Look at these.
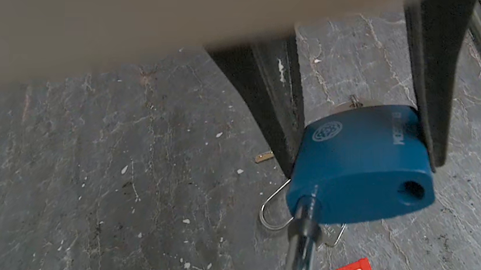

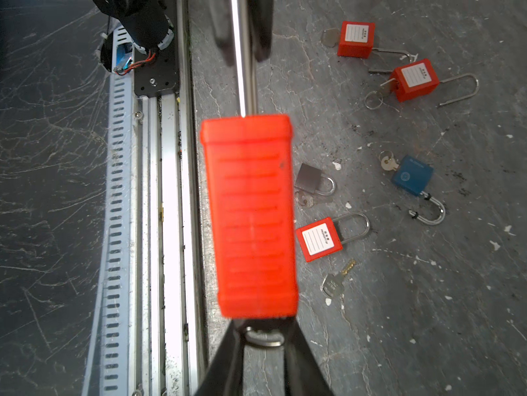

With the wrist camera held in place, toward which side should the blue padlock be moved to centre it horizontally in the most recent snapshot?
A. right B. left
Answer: B.
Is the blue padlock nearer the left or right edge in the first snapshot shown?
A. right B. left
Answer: A.
